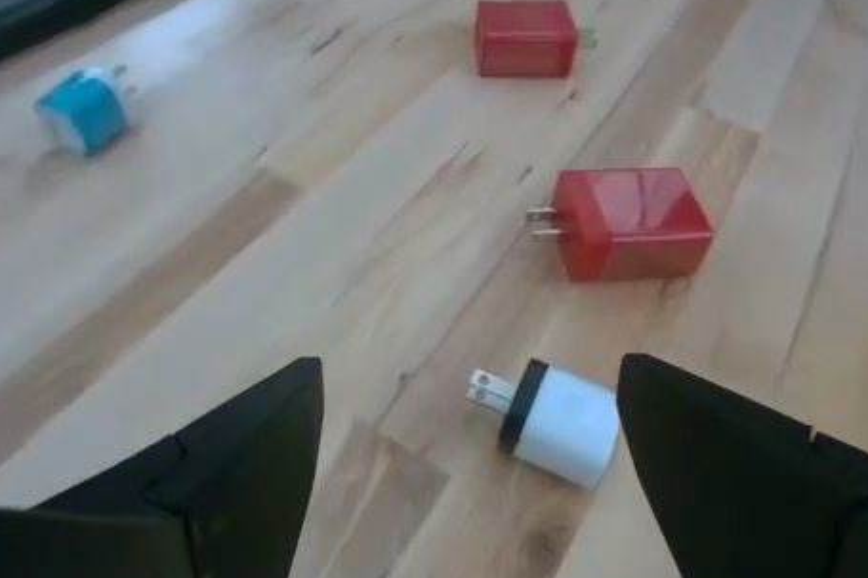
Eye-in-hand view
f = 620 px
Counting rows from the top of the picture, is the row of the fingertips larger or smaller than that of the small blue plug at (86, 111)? Larger
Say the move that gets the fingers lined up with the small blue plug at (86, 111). Left: 178 mm; up: 28 mm
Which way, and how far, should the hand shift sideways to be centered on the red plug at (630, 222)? Right: 76 mm
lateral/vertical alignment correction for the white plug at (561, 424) Right: 34 mm; down: 57 mm
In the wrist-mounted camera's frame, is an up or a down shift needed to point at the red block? Up
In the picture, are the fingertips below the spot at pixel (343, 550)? No
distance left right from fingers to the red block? Right: 47 mm
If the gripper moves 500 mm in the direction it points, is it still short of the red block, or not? No
